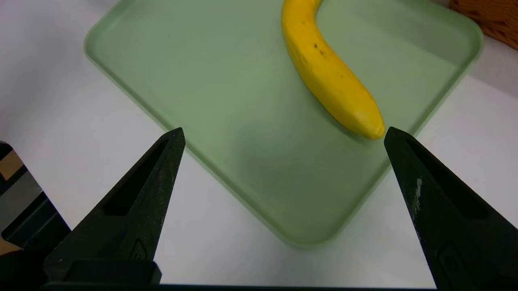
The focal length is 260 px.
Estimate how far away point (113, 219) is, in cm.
7.1
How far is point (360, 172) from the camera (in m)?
0.234
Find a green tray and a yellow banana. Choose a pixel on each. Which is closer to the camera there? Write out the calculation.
Green tray: pixel (202, 81), depth ~ 29.4 cm
Yellow banana: pixel (327, 68), depth ~ 23.0 cm
Comparison: 23.0 < 29.4
Closer: yellow banana
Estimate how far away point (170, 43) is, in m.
0.320
